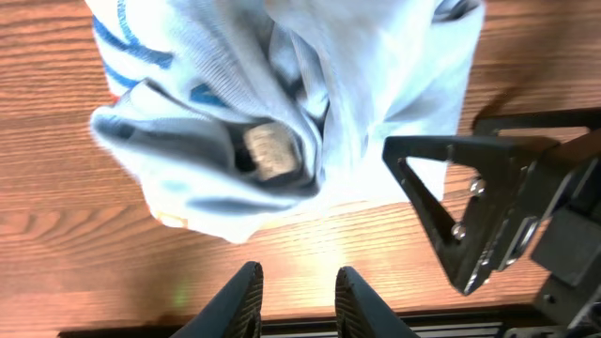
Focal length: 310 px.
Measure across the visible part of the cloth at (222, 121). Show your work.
Real size ≈ 24.9 cm
Opposite edges: (91, 121), (457, 121)
Size in the image = 457 - 91 = 366 px
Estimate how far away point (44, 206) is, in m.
0.268
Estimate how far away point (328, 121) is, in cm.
18.7
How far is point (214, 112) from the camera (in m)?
0.190
